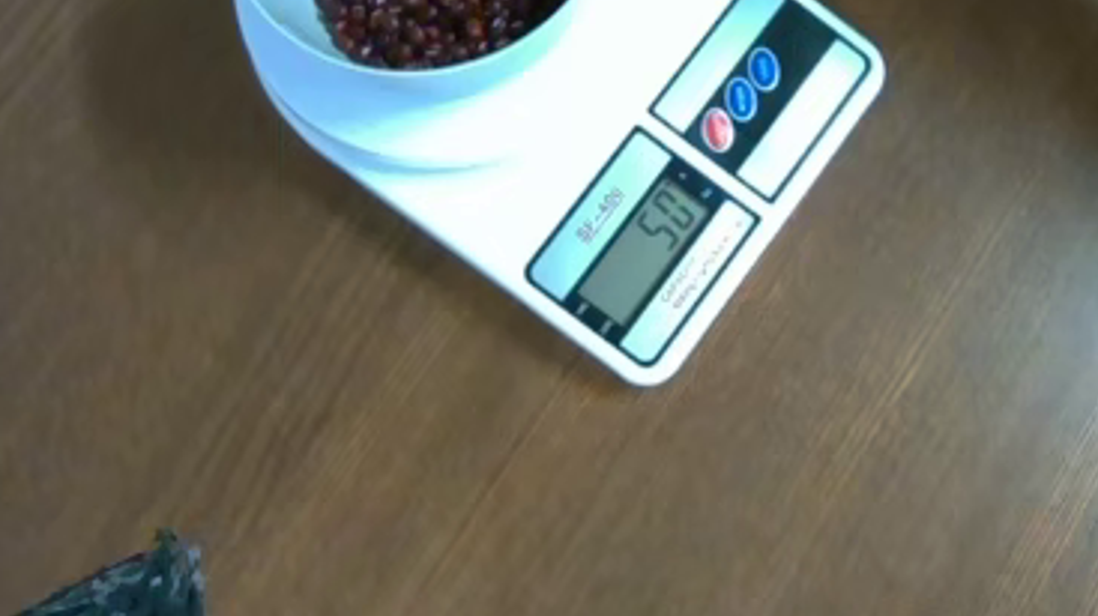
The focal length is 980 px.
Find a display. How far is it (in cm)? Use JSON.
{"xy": [671, 216], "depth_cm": 34.4}
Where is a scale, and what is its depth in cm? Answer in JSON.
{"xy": [611, 183], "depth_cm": 34.3}
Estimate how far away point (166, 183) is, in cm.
36.3
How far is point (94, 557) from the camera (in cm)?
33.5
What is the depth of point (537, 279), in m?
0.336
